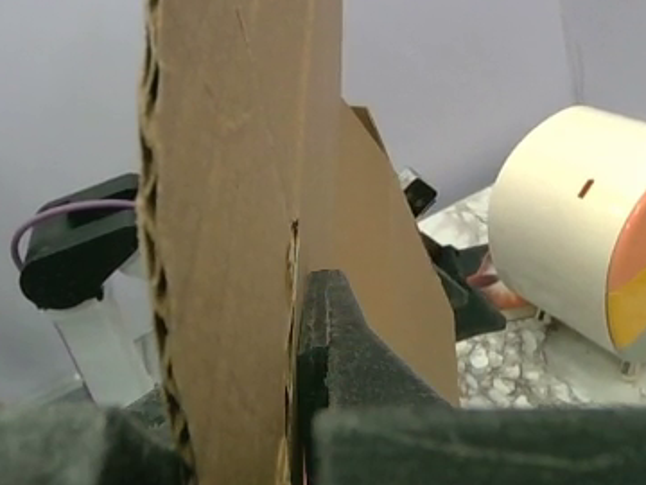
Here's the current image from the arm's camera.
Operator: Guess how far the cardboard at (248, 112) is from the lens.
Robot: I'd say 4 inches.
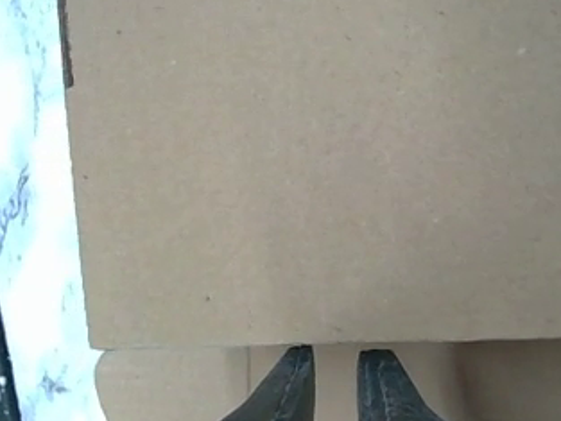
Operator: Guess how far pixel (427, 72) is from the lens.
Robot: I'd say 5 inches.
